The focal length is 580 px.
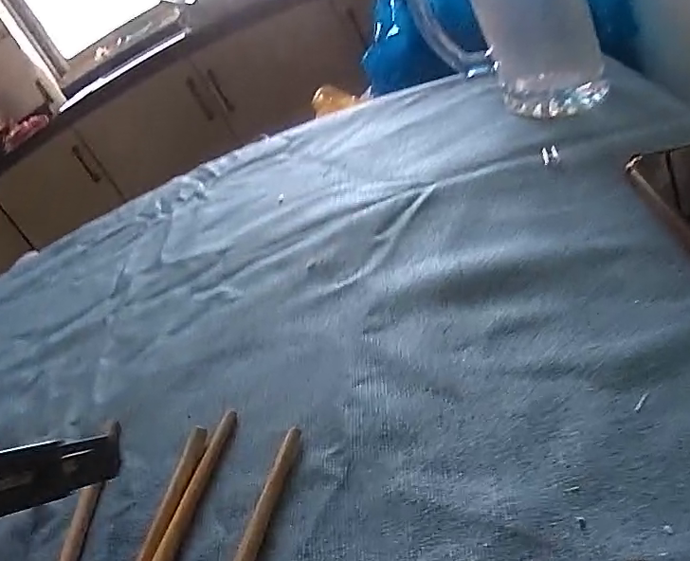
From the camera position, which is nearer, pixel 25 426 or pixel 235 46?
pixel 25 426

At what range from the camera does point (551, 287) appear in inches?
9.27

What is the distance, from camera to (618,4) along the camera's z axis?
562 mm

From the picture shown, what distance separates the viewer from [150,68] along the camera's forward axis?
1.354m

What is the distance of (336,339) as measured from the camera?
25.7 centimetres

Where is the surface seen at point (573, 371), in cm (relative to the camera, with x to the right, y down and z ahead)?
(8.2, 2.9, 19.5)

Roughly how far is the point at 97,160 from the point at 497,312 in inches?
58.37

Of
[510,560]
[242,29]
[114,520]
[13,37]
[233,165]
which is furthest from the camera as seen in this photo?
[13,37]

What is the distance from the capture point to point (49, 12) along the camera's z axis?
1.808m

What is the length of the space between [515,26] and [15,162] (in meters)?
1.511

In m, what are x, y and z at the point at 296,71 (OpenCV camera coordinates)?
(-0.110, -0.526, 1.381)

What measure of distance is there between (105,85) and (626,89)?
1.326 meters

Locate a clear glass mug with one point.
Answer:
(530, 9)

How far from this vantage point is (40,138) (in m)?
1.423

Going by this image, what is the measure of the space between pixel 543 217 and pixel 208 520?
0.208 metres

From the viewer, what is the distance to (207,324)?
31.0 centimetres

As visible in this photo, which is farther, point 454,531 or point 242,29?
point 242,29

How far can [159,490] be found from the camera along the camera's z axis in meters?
0.222
